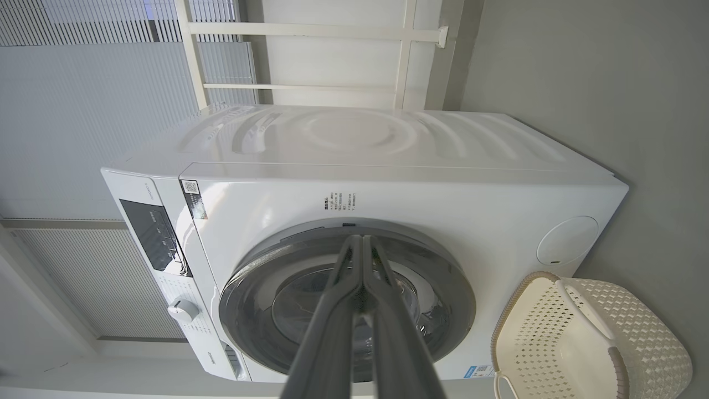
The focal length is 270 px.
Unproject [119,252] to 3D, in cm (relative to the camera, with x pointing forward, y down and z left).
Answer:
(130.1, 26.9, 116.5)

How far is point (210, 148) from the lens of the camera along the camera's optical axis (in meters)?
0.430

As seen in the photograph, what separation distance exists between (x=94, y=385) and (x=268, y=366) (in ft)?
5.129

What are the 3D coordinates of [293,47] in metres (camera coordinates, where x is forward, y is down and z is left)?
(0.951, -0.534, 0.216)

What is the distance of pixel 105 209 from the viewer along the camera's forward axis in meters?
1.207

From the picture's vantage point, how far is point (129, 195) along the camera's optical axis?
37.0 cm

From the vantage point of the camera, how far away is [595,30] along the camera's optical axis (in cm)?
44.5

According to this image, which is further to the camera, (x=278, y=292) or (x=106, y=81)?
(x=106, y=81)

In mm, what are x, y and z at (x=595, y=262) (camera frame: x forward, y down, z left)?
(444, 108, -406)

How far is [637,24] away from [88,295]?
231.8 centimetres

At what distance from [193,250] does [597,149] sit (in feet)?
2.233

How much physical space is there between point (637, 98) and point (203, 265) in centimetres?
71.0

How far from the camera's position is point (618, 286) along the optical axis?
1.201 ft

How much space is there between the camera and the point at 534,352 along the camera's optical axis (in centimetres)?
52.0

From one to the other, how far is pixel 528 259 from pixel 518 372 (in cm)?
24.4

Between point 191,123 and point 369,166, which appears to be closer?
point 369,166

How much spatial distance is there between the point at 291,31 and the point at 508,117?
0.720 m

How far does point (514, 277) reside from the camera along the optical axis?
466 mm

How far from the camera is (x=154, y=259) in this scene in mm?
436

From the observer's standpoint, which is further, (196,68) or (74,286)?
(74,286)

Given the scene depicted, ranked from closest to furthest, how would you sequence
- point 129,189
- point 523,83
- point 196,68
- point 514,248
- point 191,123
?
1. point 129,189
2. point 514,248
3. point 191,123
4. point 523,83
5. point 196,68

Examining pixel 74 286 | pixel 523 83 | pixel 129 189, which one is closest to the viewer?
pixel 129 189

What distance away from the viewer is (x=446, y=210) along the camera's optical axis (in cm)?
38.6
